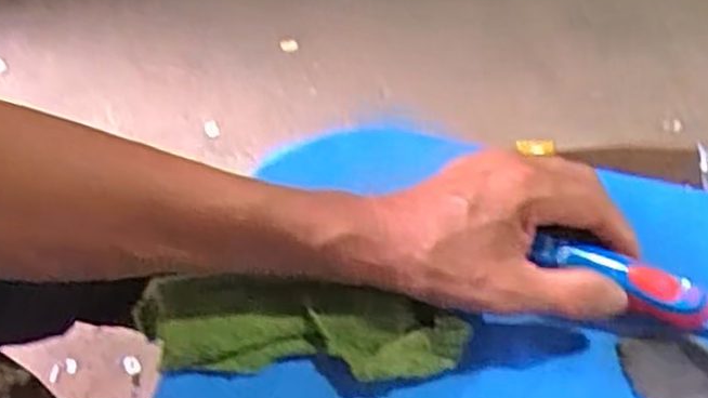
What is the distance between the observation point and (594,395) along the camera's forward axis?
45.1 cm

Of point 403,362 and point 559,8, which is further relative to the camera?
point 559,8

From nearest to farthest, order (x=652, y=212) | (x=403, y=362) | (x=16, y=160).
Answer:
1. (x=16, y=160)
2. (x=403, y=362)
3. (x=652, y=212)

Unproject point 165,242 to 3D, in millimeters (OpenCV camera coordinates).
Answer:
(-88, 21, 405)

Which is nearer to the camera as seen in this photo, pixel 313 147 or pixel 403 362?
pixel 403 362

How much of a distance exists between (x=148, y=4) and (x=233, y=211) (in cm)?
119.4

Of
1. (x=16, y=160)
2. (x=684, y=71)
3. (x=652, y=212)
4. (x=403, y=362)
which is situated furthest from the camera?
(x=684, y=71)

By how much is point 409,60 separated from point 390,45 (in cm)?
4.7

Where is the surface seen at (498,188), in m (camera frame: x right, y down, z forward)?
(0.072, -0.005, 0.429)

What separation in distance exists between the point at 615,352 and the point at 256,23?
1187 millimetres

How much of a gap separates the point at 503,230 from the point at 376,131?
126 millimetres

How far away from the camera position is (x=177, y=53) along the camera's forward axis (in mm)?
1397

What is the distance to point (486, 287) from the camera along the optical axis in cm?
42.4

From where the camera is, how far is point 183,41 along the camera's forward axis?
1.417 meters

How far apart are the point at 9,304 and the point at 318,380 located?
20.99 inches

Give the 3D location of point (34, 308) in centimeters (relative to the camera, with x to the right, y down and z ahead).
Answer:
(-32.3, 11.1, 87.5)

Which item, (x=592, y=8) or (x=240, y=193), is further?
(x=592, y=8)

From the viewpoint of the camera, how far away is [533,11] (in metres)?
1.561

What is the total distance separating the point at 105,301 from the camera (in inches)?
34.18

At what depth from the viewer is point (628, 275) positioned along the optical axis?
17.75 inches

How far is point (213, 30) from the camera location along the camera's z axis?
1.479 meters

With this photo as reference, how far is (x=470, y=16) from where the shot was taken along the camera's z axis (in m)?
1.571

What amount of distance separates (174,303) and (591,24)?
124.6 cm
